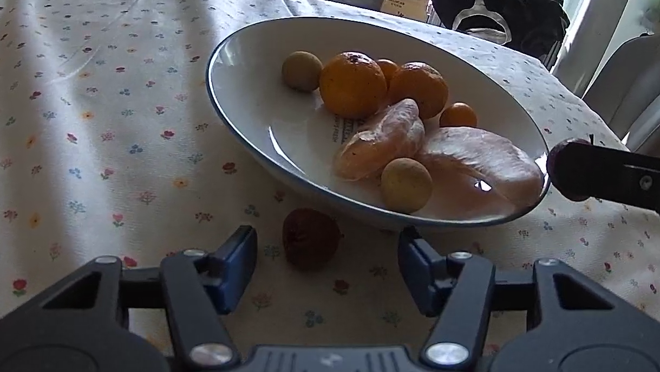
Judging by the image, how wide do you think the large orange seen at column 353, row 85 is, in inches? about 1.6 inches
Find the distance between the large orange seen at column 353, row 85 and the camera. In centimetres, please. about 24.1 centimetres
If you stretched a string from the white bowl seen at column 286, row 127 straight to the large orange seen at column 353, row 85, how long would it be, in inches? about 1.9 inches
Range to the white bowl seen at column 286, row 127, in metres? about 0.233 metres
